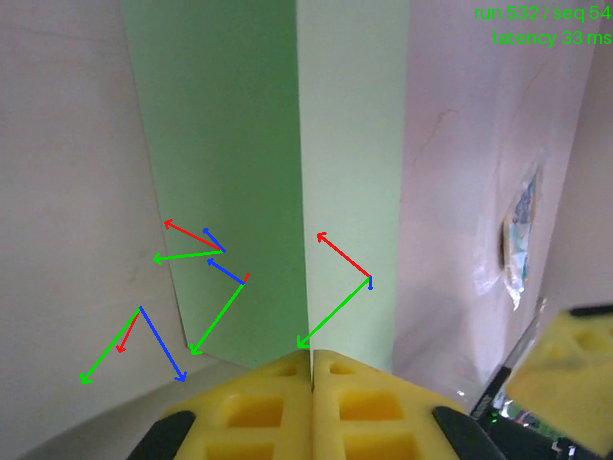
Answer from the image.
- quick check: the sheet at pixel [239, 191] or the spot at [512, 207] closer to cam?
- the sheet at pixel [239, 191]
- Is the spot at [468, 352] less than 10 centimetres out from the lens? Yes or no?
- no
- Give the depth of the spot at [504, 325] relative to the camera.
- approx. 39.4 centimetres
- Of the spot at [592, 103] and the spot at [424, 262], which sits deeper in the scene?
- the spot at [592, 103]
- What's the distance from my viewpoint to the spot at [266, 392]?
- approx. 7.1 centimetres
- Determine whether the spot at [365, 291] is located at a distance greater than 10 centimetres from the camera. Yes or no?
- yes
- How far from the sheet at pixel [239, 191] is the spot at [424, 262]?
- approx. 14.3 centimetres
